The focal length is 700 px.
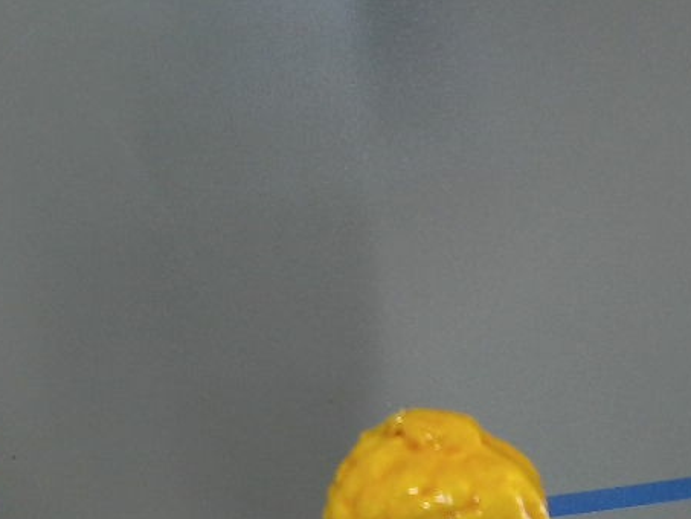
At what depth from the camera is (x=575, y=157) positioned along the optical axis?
0.328m

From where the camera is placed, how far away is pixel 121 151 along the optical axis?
0.340m

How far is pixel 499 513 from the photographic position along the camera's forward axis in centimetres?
13.6

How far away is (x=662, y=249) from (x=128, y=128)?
0.848 ft

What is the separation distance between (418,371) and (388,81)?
0.452 ft

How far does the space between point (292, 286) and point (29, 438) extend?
14.7 cm

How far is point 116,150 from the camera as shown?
13.39 inches

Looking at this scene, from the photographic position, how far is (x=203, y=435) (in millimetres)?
338

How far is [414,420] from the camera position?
15.4 centimetres

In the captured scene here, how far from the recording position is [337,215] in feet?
1.097

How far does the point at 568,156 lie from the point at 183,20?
0.192 m

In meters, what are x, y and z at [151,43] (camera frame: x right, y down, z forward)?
(-0.092, -0.102, 0.339)

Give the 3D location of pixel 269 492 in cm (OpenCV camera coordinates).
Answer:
(-3.6, 11.2, 33.6)

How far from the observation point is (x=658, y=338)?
0.326m

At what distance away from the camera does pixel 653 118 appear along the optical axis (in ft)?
1.068

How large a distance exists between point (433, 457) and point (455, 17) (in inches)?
9.62

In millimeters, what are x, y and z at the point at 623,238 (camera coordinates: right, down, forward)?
(130, -10, 327)

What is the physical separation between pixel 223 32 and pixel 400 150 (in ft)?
0.329
